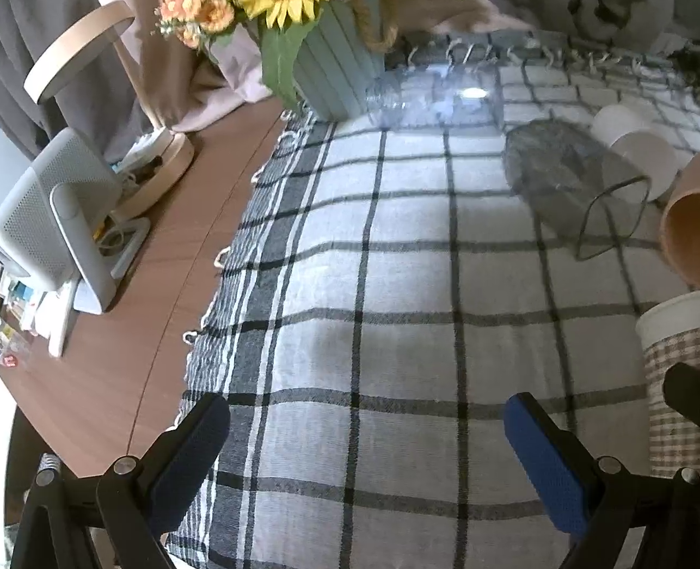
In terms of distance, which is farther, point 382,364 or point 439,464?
point 382,364

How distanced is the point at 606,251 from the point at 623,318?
51mm

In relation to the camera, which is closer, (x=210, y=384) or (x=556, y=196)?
(x=556, y=196)

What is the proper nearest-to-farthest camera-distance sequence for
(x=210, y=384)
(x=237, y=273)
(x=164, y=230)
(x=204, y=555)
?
(x=204, y=555) → (x=210, y=384) → (x=237, y=273) → (x=164, y=230)

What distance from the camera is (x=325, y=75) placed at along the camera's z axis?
30.3cm

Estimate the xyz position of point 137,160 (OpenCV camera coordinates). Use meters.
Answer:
(-0.325, -0.192, 0.410)

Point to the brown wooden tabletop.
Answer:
[153, 268]

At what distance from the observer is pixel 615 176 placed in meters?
0.138

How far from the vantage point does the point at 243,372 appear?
0.211m

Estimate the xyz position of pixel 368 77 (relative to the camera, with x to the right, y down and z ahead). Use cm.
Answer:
(1.7, -22.5, 31.3)

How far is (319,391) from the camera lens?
0.188 meters

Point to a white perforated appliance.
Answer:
(49, 225)

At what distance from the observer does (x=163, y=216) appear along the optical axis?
381 mm

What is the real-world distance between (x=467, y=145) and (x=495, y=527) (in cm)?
29.1

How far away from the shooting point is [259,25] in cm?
21.7

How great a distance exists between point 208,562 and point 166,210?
0.398 m

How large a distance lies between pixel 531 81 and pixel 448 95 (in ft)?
0.565

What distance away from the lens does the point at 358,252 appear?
0.235 meters

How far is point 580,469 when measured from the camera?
0.057m
